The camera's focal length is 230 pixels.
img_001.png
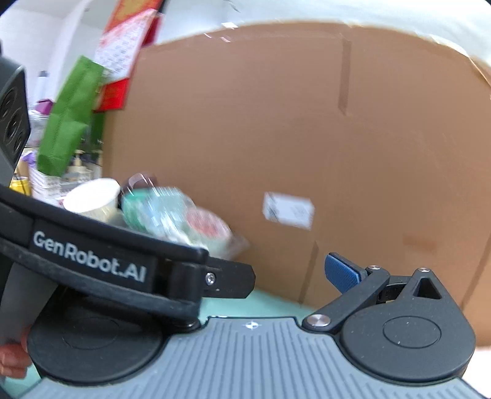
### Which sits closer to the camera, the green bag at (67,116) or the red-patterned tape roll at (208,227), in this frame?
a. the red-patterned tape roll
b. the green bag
a

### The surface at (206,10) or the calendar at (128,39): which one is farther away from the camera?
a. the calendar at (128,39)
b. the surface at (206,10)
b

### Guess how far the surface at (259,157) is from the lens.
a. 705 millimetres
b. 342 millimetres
b

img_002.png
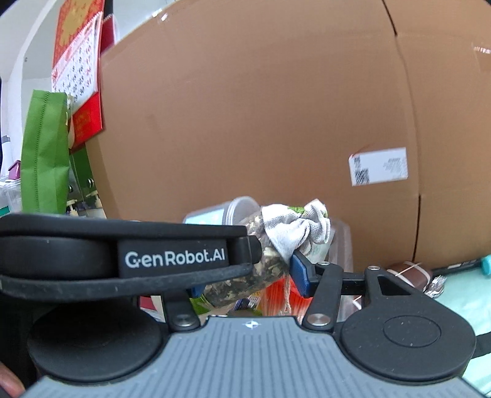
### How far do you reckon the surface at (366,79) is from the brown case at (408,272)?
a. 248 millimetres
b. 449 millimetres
a

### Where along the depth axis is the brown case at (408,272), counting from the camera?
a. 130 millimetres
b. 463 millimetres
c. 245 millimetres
c

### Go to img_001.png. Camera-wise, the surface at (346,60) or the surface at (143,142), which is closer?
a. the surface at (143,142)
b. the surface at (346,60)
b

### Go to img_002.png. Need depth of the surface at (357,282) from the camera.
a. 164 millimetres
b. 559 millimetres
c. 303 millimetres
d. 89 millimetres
d

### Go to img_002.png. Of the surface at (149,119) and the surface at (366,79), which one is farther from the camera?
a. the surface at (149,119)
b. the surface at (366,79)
a

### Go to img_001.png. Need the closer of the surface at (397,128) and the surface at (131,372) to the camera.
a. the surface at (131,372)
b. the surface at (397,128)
a

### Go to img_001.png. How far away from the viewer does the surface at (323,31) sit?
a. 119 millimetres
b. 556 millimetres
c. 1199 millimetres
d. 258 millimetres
d

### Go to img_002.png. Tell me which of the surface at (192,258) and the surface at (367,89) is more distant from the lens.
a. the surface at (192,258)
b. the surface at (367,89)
b

